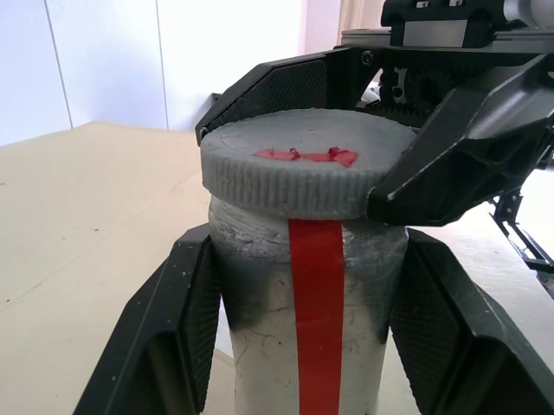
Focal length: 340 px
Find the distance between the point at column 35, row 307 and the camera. It's 9.7 in away.
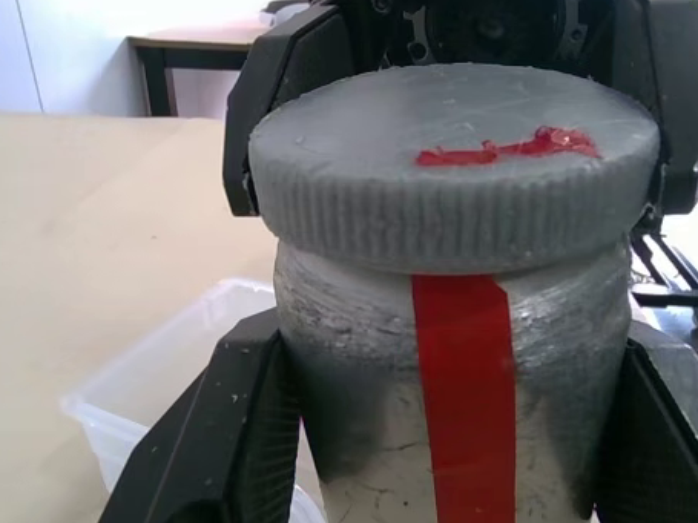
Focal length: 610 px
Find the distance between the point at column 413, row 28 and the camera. It's 5.4 in away.
